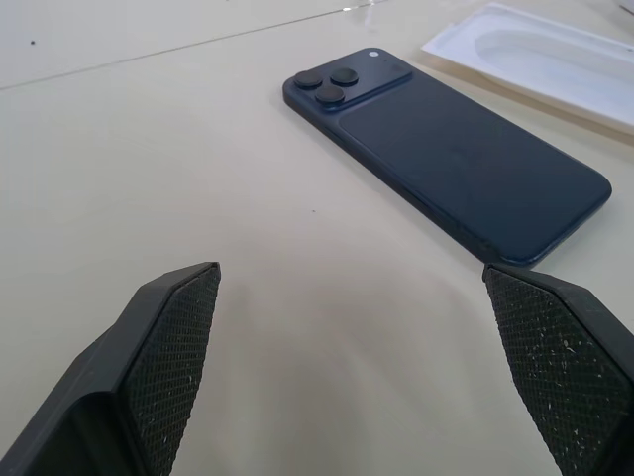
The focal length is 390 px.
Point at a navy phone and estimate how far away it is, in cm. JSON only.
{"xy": [480, 198], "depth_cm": 16.2}
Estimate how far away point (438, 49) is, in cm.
25.6
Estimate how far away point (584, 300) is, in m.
0.071
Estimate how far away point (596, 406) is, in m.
0.062
